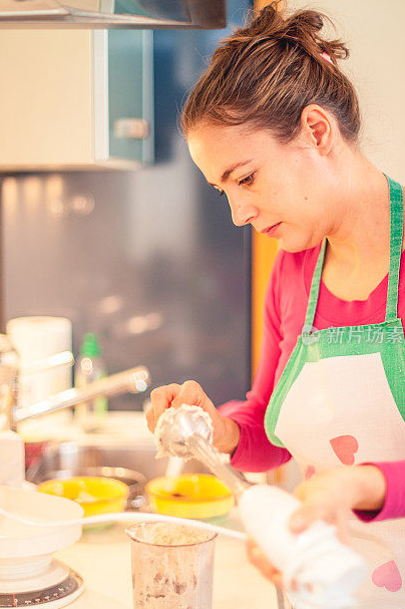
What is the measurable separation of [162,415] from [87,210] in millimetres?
1392

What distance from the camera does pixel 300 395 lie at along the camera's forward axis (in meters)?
1.23

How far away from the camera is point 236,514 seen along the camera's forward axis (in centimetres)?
150

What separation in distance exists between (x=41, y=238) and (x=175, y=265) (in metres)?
0.39

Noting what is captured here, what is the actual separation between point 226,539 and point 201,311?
1.00 meters

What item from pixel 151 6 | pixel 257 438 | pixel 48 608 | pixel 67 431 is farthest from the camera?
pixel 67 431

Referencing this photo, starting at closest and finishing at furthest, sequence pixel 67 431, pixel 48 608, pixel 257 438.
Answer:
1. pixel 48 608
2. pixel 257 438
3. pixel 67 431

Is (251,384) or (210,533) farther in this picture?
(251,384)

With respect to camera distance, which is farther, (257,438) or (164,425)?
(257,438)

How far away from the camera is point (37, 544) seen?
1.10 m

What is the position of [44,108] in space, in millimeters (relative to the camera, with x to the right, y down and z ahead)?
(-313, -387, 1655)

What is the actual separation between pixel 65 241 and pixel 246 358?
1.98ft

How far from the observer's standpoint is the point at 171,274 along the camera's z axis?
2.32m

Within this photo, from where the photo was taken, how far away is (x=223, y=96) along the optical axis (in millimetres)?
1068

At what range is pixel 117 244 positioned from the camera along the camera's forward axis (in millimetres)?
2323

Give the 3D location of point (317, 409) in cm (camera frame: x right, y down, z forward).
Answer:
(17, 15, 121)

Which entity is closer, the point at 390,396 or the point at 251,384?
the point at 390,396

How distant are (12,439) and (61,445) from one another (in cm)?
57

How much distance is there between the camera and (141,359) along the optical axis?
92.5 inches

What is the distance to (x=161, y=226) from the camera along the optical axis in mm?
2311

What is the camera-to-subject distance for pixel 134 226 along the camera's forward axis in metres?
2.32

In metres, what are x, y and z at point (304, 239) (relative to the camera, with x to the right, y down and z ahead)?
(0.14, -0.09, 1.14)

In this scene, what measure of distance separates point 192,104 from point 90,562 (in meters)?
0.71
